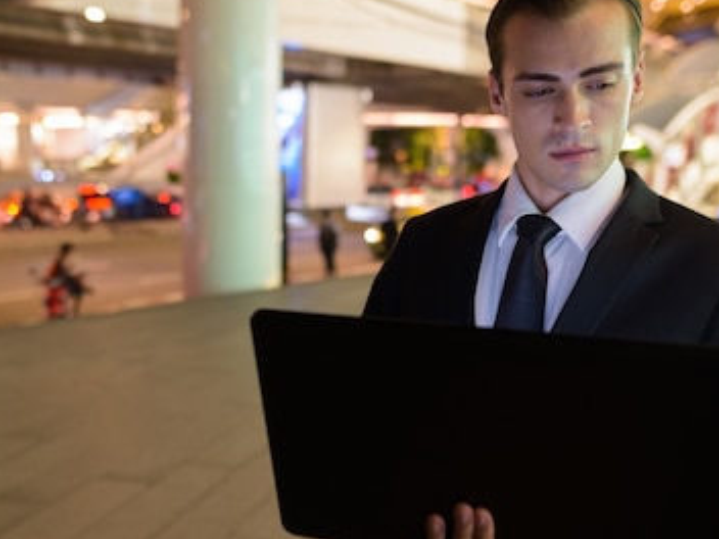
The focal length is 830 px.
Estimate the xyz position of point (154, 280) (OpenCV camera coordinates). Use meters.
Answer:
(-3.83, 0.21, 15.22)

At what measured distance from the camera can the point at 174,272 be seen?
1642 cm

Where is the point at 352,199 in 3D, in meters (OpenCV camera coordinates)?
(-0.26, -2.22, 26.37)

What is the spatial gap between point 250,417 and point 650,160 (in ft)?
79.5

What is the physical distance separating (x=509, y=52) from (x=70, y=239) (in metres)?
22.9

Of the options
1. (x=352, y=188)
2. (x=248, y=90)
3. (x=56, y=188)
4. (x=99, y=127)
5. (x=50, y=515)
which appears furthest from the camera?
(x=99, y=127)

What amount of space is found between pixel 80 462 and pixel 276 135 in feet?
22.1

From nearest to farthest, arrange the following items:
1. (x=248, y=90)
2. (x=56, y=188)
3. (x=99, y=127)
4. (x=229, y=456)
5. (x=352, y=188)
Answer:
(x=229, y=456), (x=248, y=90), (x=352, y=188), (x=56, y=188), (x=99, y=127)

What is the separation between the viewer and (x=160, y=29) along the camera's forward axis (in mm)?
19732

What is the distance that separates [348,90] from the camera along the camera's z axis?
2569cm

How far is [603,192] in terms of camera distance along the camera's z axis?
135cm

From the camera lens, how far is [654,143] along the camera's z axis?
27238 mm

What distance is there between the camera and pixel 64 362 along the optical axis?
679 cm

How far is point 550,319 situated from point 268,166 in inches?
372

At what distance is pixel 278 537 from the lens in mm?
3634

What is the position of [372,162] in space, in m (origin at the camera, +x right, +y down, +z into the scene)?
(0.67, -5.85, 45.76)

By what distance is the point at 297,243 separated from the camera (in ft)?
76.2

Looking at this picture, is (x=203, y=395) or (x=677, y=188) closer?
(x=203, y=395)

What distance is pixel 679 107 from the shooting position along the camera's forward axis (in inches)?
1114

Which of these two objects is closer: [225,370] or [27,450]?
[27,450]

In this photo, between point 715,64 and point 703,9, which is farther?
point 703,9

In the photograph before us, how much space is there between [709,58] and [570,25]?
1252 inches

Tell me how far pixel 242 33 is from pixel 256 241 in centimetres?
257
